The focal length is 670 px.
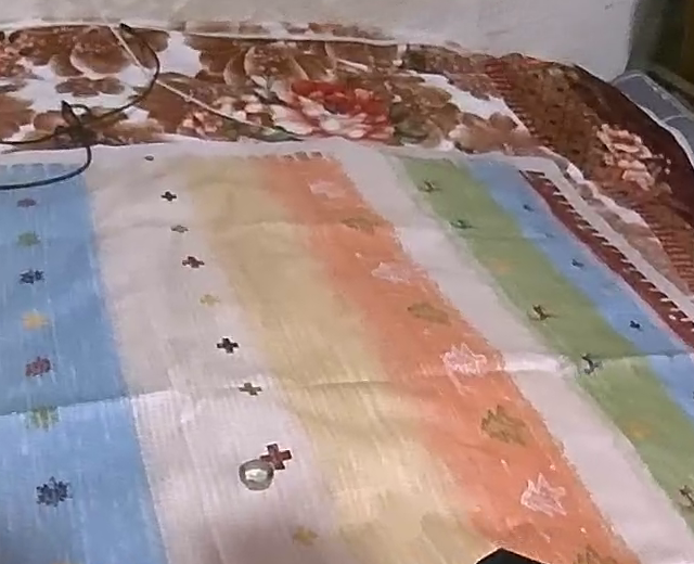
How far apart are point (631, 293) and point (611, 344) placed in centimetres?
15.0

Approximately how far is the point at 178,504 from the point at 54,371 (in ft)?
0.479

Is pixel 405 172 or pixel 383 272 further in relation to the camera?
pixel 405 172

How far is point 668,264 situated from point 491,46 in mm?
550

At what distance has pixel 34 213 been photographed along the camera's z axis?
0.603 metres

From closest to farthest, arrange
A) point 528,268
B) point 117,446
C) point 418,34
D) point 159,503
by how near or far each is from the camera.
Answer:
point 159,503, point 117,446, point 528,268, point 418,34

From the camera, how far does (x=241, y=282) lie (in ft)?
1.874

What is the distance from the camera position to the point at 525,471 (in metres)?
0.469

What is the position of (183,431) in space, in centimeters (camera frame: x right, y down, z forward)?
(-10.6, 9.6, 41.7)

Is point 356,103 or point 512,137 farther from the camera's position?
point 512,137

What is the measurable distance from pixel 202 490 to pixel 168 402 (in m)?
0.076

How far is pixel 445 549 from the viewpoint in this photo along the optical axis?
0.390m

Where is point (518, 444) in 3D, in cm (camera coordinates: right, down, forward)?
(13.5, 11.8, 49.1)

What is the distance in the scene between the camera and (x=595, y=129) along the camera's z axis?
3.700ft

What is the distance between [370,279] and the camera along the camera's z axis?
24.70 inches

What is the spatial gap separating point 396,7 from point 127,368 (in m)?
0.892

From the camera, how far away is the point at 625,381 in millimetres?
605

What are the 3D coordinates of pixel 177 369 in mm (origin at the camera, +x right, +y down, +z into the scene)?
(-121, 61, 464)

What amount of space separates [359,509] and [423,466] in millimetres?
65

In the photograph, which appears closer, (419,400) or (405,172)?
(419,400)

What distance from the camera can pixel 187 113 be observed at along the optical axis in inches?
33.26

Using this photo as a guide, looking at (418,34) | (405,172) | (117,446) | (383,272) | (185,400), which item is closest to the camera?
(117,446)

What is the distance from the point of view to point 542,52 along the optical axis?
125.8cm
